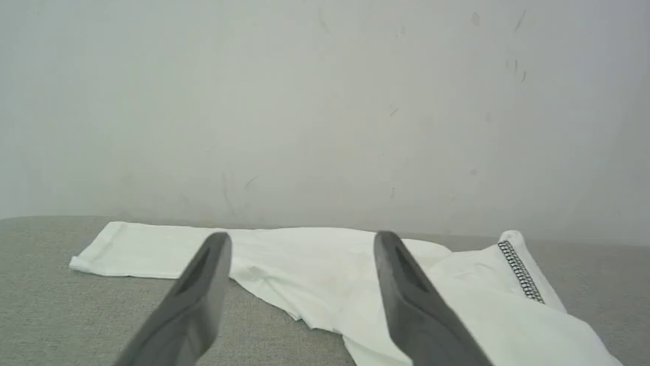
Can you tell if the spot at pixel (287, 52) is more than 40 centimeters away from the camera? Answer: Yes.
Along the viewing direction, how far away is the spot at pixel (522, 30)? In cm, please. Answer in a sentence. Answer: From the viewpoint of this photo, the spot at pixel (522, 30) is 51.0 centimeters away.
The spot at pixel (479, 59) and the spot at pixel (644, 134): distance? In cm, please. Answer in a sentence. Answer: The 3D distance between the spot at pixel (479, 59) and the spot at pixel (644, 134) comes to 32.9 centimeters.
